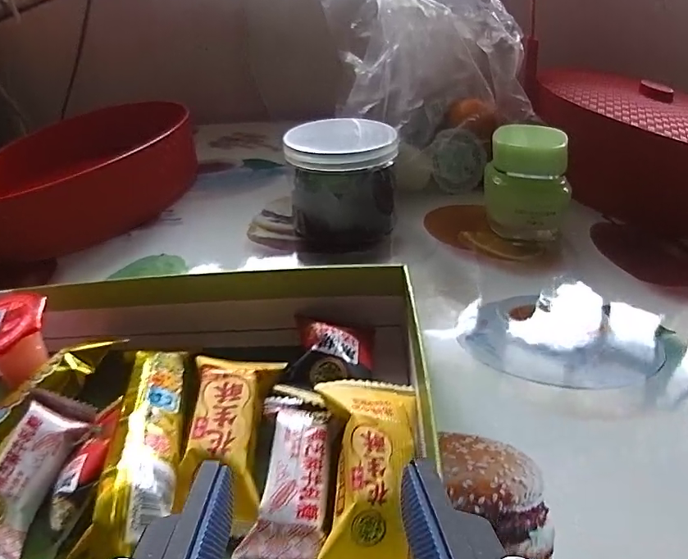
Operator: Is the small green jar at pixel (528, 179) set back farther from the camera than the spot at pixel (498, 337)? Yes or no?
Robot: yes
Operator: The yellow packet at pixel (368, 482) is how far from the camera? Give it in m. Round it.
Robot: 0.14 metres.
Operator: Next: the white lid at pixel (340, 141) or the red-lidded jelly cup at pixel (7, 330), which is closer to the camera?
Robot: The red-lidded jelly cup is closer to the camera.
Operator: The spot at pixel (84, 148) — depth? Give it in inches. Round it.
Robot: The camera is 18 inches from the spot at pixel (84, 148).
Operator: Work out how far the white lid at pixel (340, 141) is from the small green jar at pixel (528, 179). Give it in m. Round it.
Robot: Just about 0.11 metres.
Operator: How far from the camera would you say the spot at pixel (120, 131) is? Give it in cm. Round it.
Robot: Somewhere near 47 centimetres.
